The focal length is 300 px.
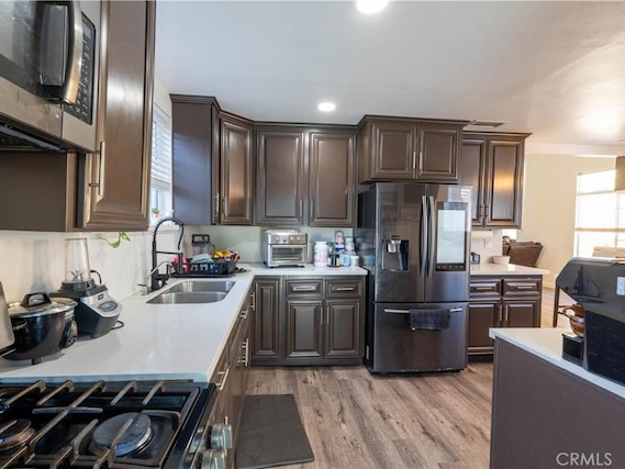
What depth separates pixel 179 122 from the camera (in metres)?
2.45

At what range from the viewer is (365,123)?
294 centimetres

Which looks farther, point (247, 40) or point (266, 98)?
point (266, 98)

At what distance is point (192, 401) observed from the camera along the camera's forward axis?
77 cm

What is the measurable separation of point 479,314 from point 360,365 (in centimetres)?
132

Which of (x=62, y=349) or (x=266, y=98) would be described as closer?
(x=62, y=349)

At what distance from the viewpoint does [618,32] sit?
5.40 feet

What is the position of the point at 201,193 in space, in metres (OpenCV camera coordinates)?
(-0.96, -0.35, 2.52)

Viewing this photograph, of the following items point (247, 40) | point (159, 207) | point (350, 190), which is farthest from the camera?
point (350, 190)

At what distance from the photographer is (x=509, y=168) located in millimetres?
3400

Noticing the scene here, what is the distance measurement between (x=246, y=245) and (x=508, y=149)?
3.11 metres

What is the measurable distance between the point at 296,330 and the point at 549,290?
6570 millimetres

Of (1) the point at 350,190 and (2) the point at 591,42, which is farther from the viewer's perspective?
(1) the point at 350,190

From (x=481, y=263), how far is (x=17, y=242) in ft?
13.4

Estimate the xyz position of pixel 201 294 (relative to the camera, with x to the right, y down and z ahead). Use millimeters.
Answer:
(-768, 416, 2024)

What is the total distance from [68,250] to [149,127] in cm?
59

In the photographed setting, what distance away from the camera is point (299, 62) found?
1.91 meters

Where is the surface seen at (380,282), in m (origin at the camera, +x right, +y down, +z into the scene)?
(0.61, 0.44, 2.71)

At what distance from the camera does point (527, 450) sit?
49.4 inches

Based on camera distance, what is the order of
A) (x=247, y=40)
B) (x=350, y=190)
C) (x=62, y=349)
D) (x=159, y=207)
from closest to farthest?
1. (x=62, y=349)
2. (x=247, y=40)
3. (x=159, y=207)
4. (x=350, y=190)

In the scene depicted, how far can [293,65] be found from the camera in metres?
1.95

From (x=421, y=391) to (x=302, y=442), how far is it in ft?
3.89

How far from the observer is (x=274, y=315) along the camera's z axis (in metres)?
2.78
